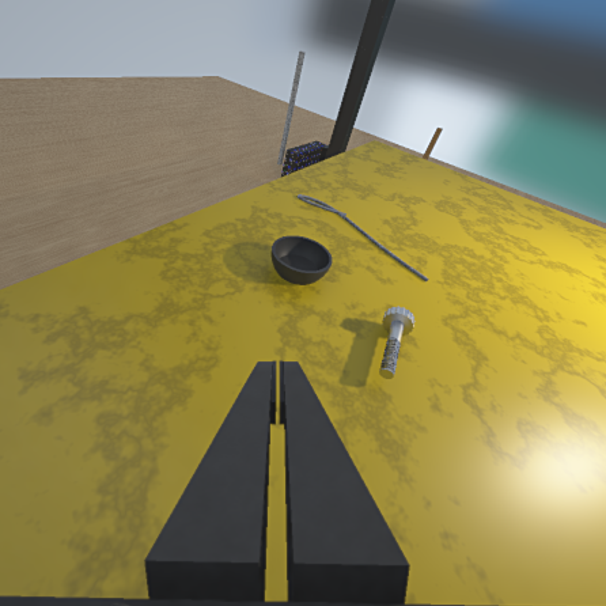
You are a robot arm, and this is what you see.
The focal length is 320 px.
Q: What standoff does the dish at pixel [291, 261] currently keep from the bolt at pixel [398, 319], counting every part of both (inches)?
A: 3.8
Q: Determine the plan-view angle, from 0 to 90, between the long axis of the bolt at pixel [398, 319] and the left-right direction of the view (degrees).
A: 68
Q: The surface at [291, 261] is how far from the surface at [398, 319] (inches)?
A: 7.0
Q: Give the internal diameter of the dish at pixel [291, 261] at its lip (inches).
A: 3.2
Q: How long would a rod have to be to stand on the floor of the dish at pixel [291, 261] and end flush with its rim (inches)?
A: 1.1
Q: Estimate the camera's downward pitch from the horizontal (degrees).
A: 42
